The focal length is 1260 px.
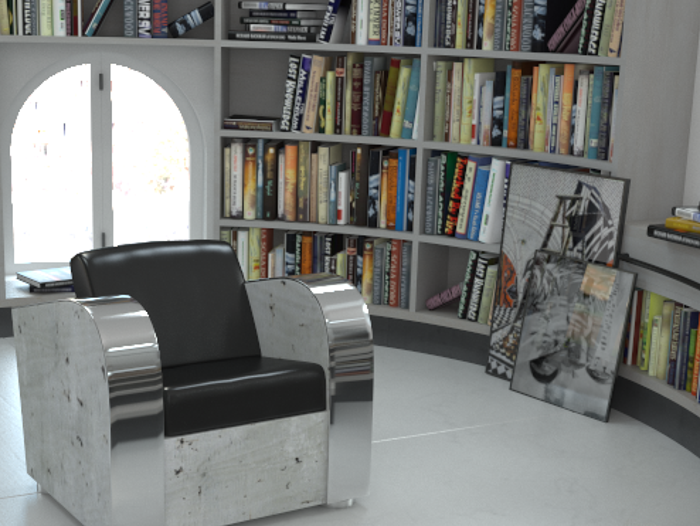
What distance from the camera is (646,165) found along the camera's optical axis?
4681mm

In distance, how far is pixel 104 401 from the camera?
10.4ft

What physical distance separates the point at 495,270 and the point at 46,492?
2.20 metres

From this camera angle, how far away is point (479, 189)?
5145mm

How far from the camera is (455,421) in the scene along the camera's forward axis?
4.49 m

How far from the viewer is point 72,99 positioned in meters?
30.4

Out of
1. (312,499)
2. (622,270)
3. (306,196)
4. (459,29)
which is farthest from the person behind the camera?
(306,196)

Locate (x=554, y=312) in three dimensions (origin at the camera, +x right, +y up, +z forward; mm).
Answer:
(772, -189, 4754)

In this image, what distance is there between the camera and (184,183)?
1267 inches

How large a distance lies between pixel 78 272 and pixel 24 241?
27.4m

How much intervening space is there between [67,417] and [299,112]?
2367 mm

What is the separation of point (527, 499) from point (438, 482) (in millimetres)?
286

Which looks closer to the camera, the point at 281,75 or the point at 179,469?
the point at 179,469

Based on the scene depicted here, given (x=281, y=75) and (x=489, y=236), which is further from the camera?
(x=281, y=75)

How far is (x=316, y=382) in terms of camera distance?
3.52 meters

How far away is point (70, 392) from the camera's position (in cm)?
337

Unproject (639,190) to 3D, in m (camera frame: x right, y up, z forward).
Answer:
(1.07, 0.26, 4.68)

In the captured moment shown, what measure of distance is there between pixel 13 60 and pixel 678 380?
3.16 m

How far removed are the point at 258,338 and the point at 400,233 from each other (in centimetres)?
163

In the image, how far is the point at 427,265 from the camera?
17.8 feet

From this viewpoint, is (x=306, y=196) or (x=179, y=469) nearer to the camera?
(x=179, y=469)

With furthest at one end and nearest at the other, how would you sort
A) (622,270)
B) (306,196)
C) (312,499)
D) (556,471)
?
(306,196)
(622,270)
(556,471)
(312,499)

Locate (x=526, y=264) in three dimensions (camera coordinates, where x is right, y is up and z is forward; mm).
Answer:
(689, -7, 4932)
